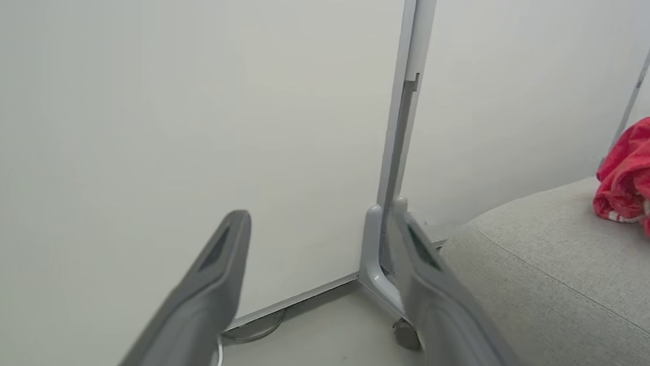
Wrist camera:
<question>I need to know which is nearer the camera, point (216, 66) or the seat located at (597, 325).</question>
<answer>The seat located at (597, 325)</answer>
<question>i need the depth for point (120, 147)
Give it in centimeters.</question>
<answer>44.3 cm</answer>
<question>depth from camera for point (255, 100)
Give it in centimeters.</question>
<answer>51.8 cm</answer>
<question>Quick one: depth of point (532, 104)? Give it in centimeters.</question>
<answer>94.3 cm</answer>
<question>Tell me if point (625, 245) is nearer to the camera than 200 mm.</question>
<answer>No</answer>
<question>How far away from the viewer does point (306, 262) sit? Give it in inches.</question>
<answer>27.3 in</answer>
